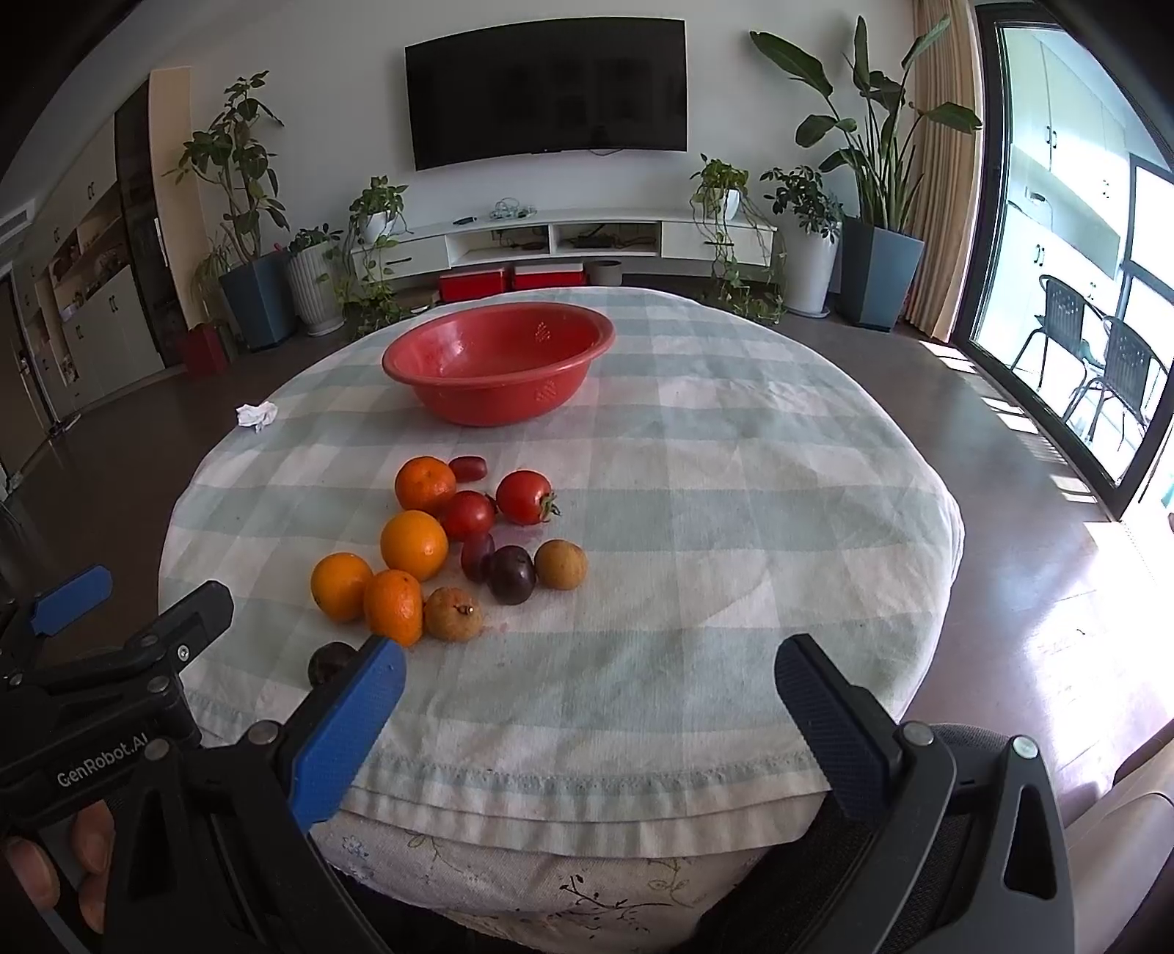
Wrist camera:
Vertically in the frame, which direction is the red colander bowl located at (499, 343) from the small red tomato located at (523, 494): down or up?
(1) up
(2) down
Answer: 1
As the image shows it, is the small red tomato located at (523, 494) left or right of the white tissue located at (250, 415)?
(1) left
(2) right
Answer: 2
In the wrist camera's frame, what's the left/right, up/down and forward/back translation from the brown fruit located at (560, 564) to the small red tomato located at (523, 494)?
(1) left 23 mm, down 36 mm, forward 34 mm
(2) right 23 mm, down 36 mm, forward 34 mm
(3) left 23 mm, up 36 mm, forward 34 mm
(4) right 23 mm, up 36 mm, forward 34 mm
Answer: 3
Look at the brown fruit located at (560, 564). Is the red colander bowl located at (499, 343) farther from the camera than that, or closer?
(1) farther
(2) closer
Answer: 1
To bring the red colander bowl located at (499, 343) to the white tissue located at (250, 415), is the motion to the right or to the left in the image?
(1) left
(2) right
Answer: 1
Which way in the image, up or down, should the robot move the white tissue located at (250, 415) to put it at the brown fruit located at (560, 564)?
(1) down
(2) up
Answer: 1
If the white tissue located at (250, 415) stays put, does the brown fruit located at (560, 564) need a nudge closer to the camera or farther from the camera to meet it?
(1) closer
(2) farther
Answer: 2
